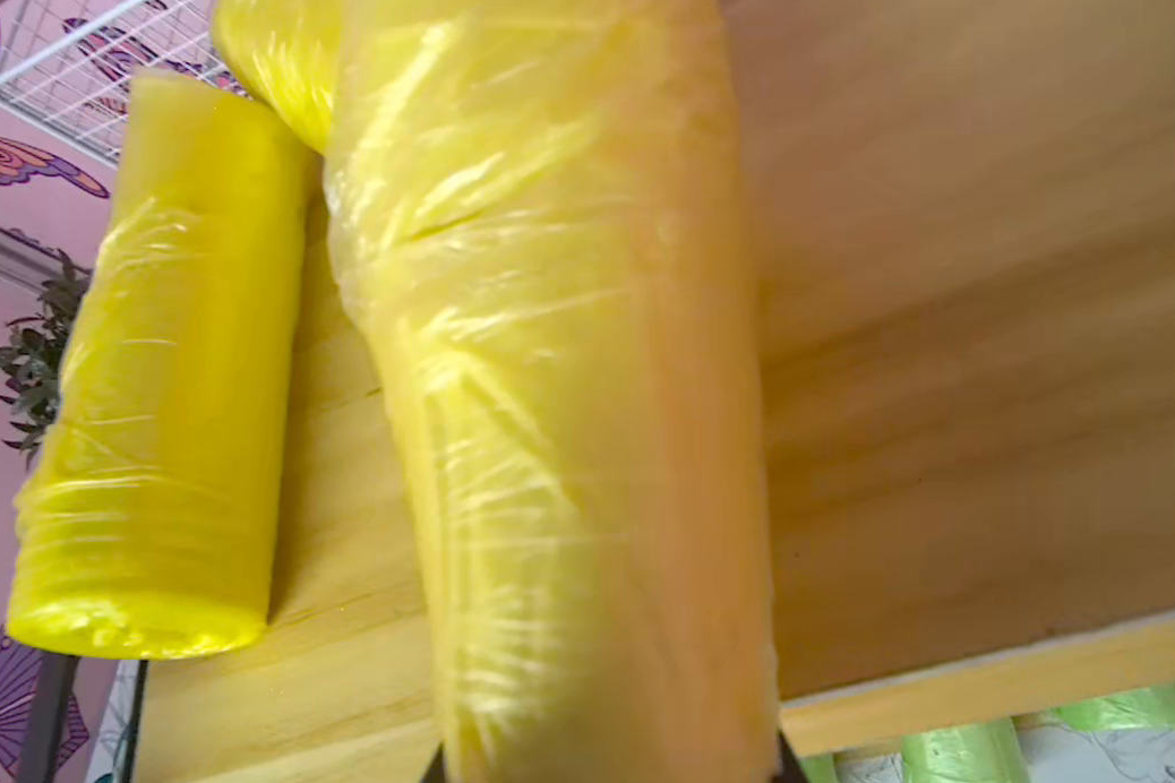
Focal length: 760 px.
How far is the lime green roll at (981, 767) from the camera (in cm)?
33.4
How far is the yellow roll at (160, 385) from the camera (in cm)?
18.1
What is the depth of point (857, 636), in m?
0.124
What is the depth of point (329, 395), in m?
0.206
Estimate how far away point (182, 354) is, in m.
0.177
